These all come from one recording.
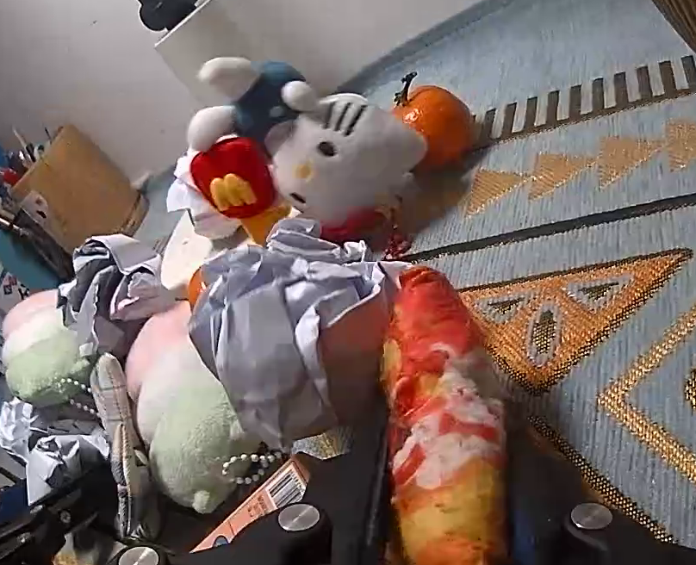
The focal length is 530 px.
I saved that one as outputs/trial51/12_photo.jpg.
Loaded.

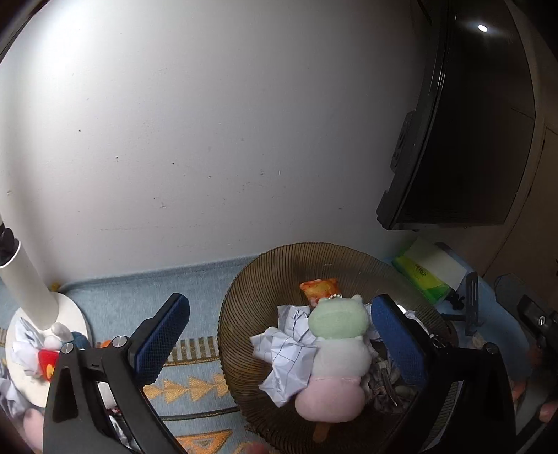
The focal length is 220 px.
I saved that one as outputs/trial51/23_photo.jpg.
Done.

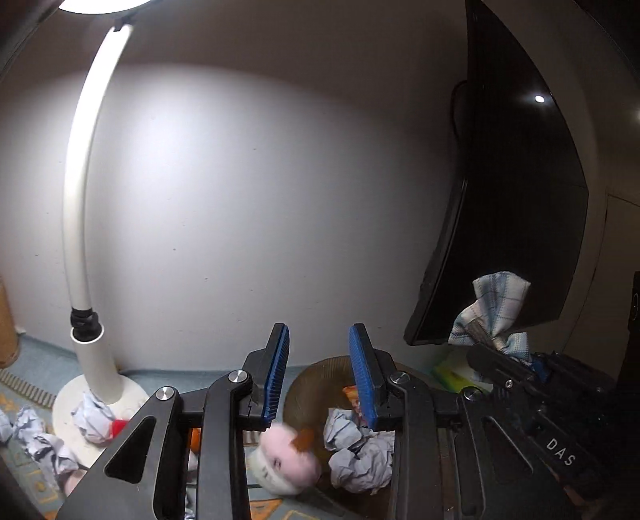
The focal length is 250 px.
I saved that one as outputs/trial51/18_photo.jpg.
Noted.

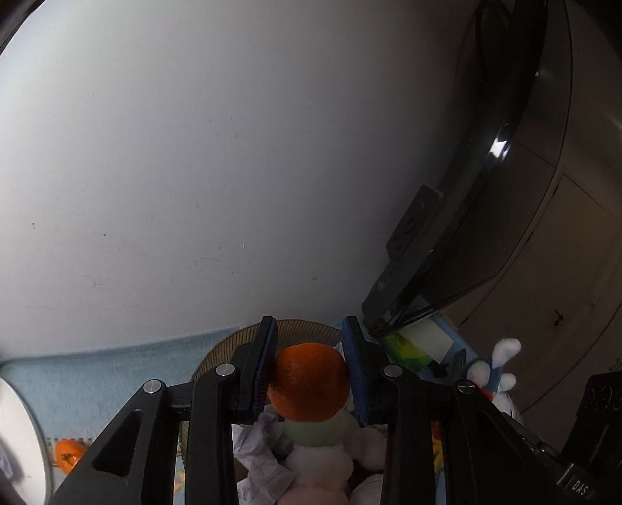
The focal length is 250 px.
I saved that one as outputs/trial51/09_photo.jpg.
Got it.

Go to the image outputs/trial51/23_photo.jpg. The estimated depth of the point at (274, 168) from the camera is twenty-nine centimetres.
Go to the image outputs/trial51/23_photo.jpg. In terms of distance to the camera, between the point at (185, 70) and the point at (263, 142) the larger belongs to the point at (263, 142).
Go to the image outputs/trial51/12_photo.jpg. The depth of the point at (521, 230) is eighteen centimetres.
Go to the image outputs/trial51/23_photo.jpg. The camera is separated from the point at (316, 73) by twenty-three centimetres.
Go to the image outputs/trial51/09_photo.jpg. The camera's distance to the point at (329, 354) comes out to ten centimetres.
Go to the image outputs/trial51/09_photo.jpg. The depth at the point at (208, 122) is eleven centimetres.
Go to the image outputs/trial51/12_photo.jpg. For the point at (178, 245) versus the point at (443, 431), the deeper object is the point at (178, 245).
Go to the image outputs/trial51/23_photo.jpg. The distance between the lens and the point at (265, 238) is thirty-four centimetres.
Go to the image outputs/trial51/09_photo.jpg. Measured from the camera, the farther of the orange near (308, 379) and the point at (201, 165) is the point at (201, 165).
